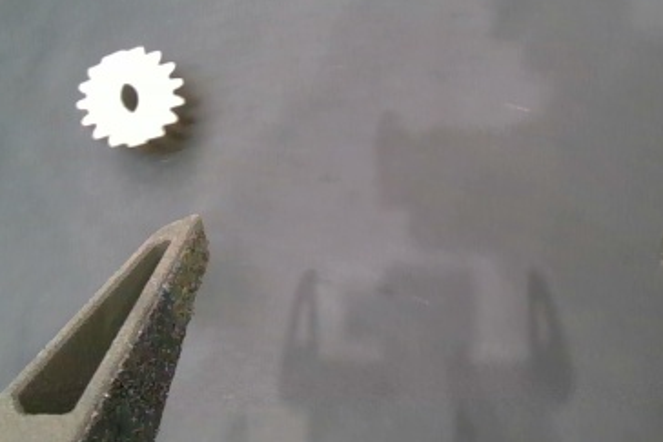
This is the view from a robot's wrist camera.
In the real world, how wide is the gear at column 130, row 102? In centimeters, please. 4.6 centimeters
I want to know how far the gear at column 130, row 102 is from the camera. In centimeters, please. 26.2 centimeters
